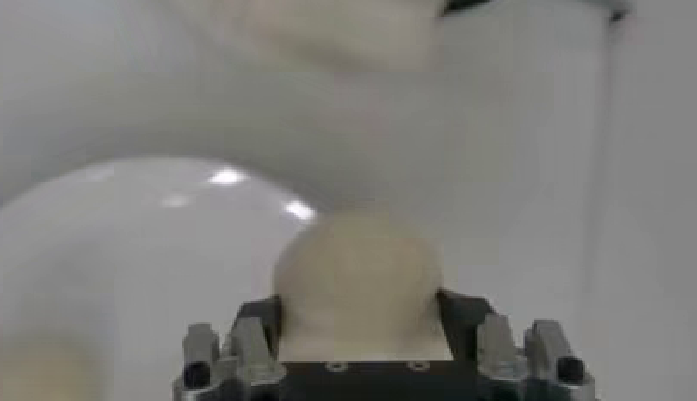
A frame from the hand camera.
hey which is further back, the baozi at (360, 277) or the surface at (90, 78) the surface at (90, 78)
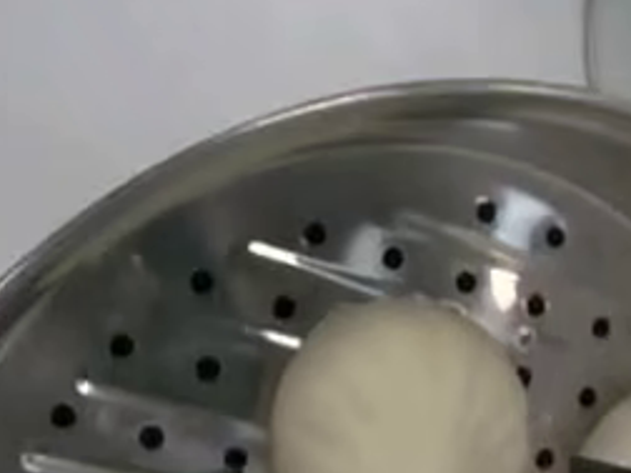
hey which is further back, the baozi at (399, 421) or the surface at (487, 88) the baozi at (399, 421)
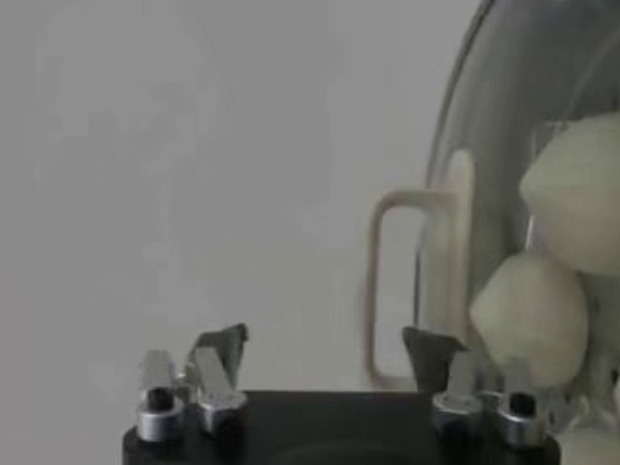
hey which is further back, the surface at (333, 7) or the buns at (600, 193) the surface at (333, 7)
